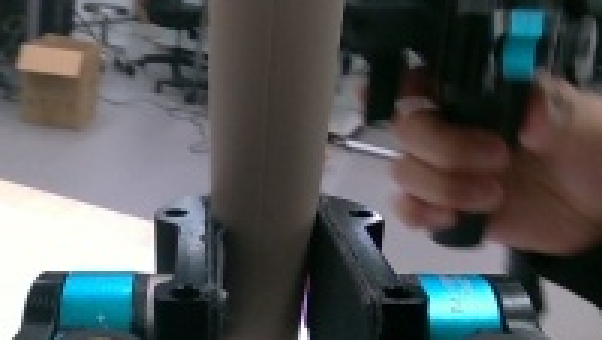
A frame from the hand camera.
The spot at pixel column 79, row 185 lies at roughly 2.4 metres from the camera.
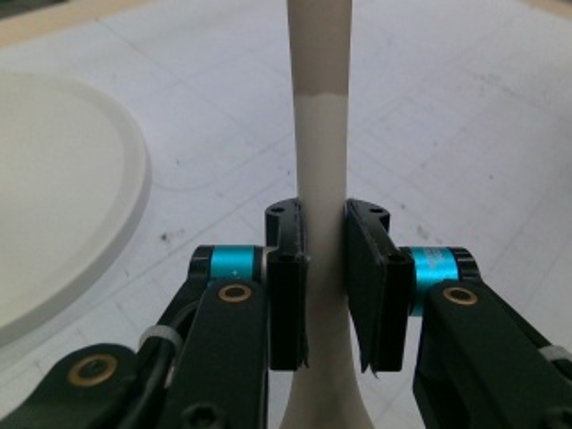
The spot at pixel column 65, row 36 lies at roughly 0.3 metres from the camera.
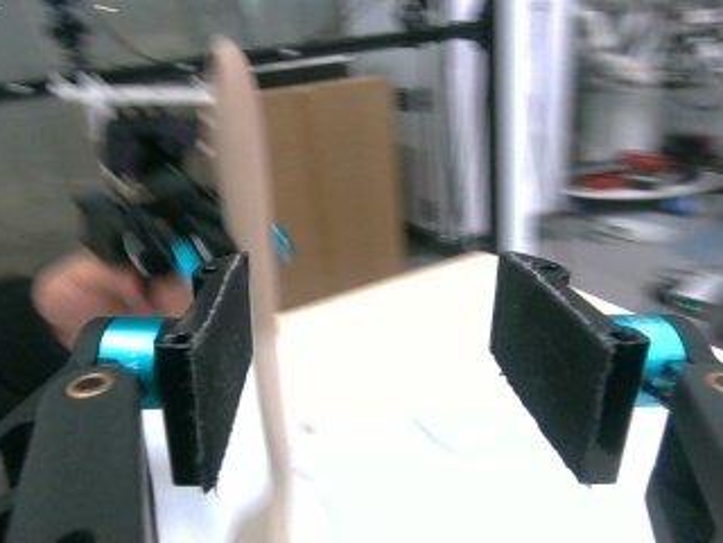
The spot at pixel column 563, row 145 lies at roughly 2.5 metres from the camera.
